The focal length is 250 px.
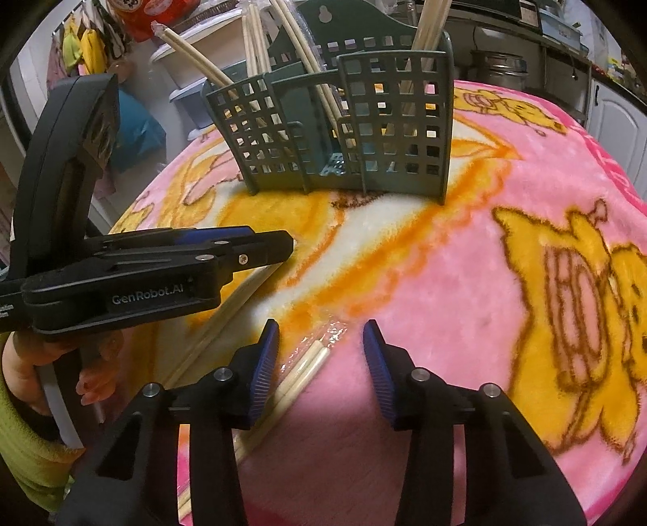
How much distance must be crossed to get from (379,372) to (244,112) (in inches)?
7.26

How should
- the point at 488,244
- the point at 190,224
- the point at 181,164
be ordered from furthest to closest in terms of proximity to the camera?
1. the point at 181,164
2. the point at 190,224
3. the point at 488,244

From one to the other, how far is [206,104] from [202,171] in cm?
17.3

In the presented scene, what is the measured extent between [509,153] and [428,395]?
0.246 m

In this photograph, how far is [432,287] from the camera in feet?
0.403

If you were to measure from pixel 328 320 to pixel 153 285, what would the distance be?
0.087 m

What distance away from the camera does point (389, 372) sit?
0.081 meters

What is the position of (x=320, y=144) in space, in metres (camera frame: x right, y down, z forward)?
(0.000, -0.099, 0.184)

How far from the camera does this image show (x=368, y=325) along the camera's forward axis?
0.113 metres

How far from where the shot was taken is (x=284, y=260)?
143 mm

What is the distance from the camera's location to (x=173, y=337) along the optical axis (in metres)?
0.145

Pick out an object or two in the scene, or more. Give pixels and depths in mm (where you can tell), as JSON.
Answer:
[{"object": "dark green grid utensil holder", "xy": [344, 134], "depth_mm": 147}, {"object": "green sleeve", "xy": [24, 436]}]

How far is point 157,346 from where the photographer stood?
0.470 ft

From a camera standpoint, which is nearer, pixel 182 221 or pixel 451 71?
pixel 451 71

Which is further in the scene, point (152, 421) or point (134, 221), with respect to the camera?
point (134, 221)

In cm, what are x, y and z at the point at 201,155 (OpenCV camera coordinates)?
(-20.3, -18.6, 35.5)

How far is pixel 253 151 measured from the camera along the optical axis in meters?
0.184

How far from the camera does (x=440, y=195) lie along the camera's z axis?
0.508ft
